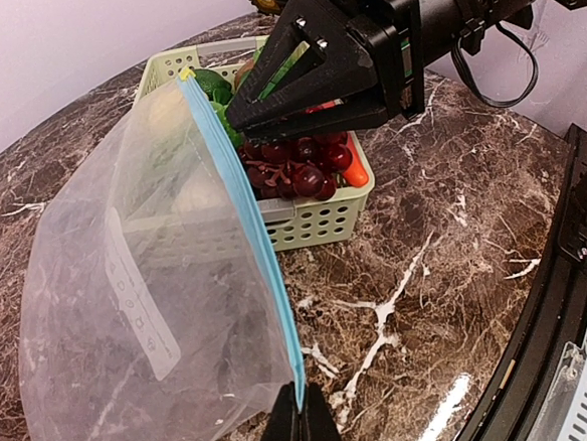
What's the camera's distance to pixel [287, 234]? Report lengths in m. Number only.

0.287

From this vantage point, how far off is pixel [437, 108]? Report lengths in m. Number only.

0.450

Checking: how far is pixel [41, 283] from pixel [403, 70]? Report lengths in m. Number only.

0.333

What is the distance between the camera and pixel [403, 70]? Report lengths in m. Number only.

0.150

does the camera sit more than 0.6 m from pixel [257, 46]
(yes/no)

no

